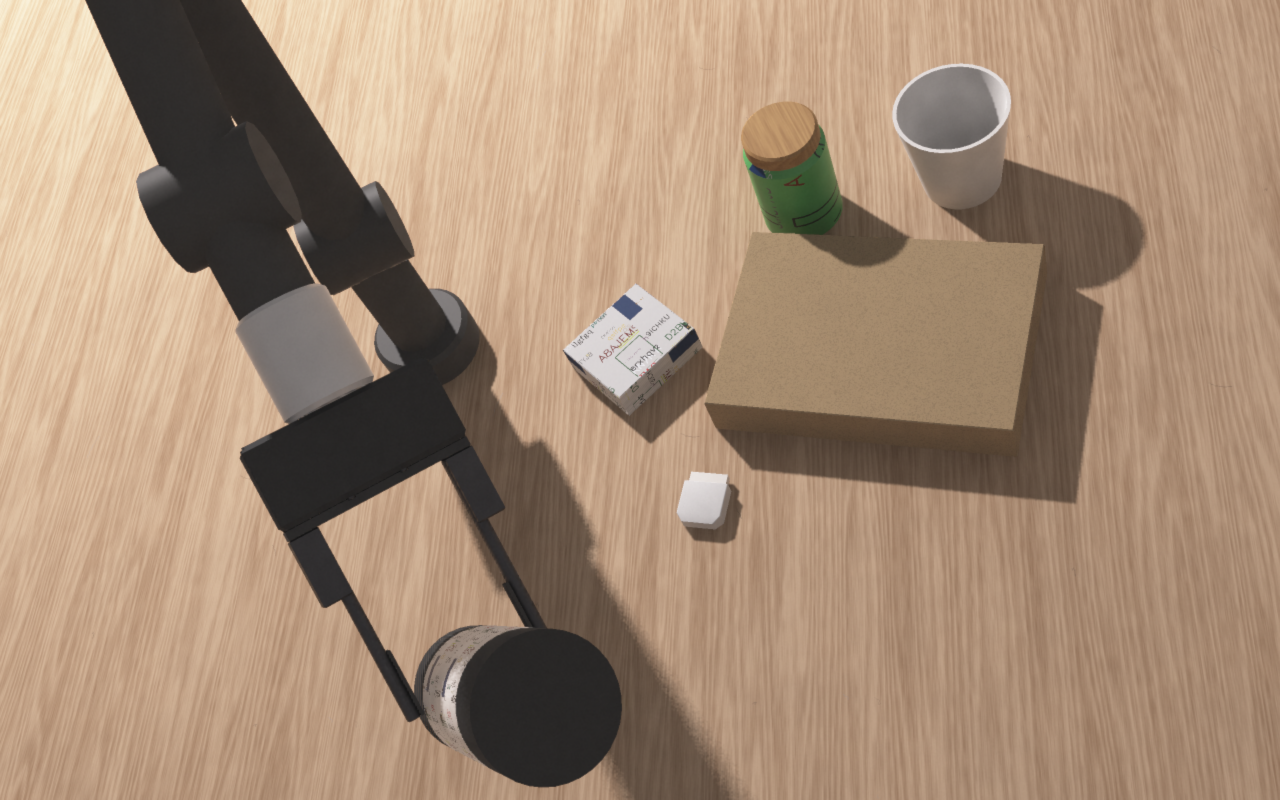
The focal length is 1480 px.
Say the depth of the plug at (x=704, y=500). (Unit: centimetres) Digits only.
109.1
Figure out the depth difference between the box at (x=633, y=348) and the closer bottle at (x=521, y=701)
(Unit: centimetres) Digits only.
44.7
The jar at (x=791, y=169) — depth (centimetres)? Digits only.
113.1
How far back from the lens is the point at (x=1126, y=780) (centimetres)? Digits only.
91.7
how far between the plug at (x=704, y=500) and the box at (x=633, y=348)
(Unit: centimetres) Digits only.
14.5
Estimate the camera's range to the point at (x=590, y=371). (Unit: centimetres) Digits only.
116.3
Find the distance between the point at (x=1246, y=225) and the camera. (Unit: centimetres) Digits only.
109.7
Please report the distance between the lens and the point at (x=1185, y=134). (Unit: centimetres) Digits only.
115.5
